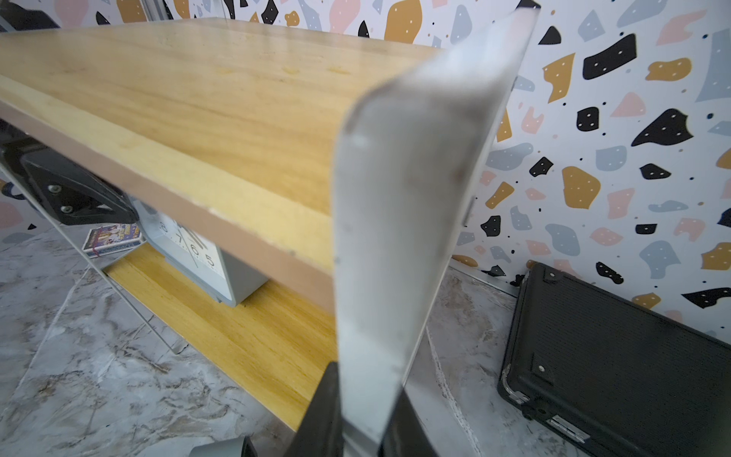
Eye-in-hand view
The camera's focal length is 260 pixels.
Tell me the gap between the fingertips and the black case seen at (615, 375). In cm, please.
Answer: Roughly 37.4 centimeters.
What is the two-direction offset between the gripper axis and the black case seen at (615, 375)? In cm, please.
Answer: 29.4 centimeters right, then 18.8 centimeters down.
